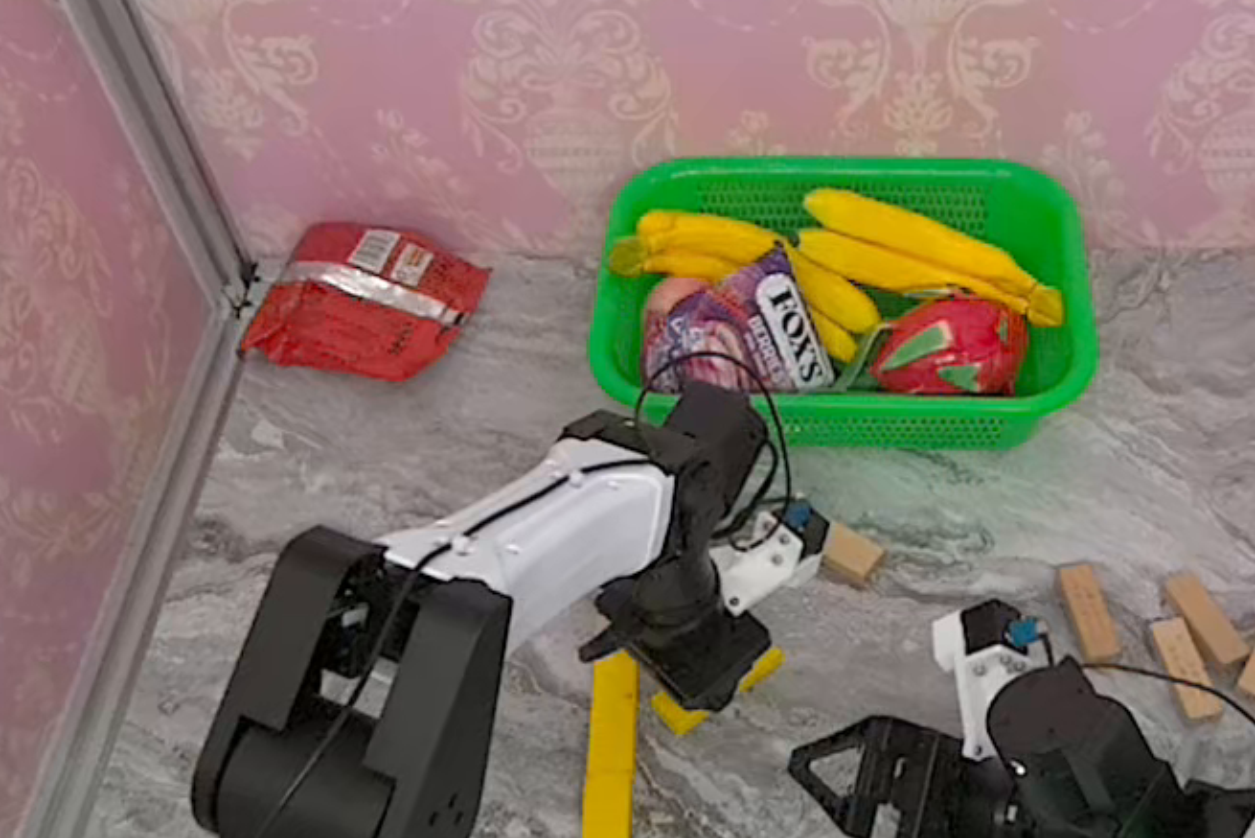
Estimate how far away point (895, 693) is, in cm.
97.7
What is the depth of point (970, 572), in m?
1.045
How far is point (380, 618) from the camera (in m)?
0.571
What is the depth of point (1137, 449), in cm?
111.0
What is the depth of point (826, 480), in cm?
109.6
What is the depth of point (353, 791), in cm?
52.5
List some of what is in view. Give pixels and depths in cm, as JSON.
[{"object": "wooden block right one", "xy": [1091, 614], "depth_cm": 100.1}, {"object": "wooden block right two", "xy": [1215, 637], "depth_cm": 99.1}, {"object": "red dragon fruit", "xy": [960, 342], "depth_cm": 105.8}]
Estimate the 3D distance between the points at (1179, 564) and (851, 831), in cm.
39.2
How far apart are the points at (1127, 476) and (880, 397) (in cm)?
20.0
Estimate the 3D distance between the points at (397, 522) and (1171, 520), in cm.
58.2
